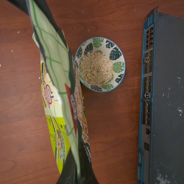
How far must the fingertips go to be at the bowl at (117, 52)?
Approx. 23.2 cm
